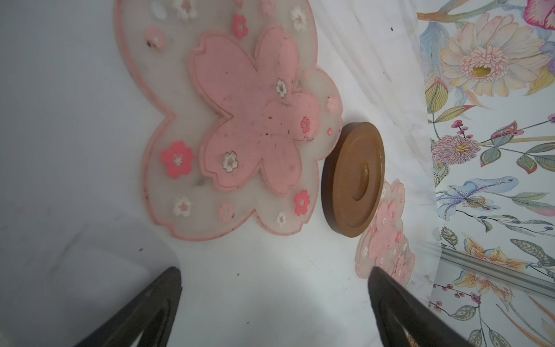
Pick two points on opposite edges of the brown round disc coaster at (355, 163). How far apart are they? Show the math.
True span ≈ 10.1 cm
Opposite edges: (344, 234), (361, 122)
Span in pixels = √((361 - 344)² + (234 - 122)²) = 113 px
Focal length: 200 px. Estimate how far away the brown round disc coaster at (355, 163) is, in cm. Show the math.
Depth = focal length × true span / span in pixels = 200 × 10.1 / 113 = 17.9 cm
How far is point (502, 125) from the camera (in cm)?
36.6
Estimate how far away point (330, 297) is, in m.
0.201
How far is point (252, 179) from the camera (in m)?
0.121
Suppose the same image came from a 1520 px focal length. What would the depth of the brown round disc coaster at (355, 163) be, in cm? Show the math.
Depth = focal length × true span / span in pixels = 1520 × 10.1 / 113 = 135.9 cm
